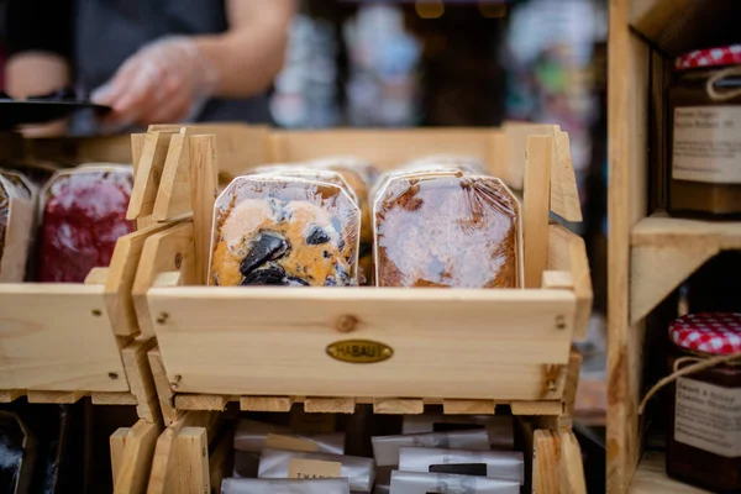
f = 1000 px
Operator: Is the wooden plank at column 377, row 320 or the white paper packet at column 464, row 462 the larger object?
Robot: wooden plank
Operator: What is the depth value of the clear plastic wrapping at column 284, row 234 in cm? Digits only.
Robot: 78.4
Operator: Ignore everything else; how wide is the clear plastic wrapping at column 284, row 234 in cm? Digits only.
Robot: 11.4
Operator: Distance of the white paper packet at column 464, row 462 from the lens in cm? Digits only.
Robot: 77.8
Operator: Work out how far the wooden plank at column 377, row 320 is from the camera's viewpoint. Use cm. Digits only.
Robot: 69.7
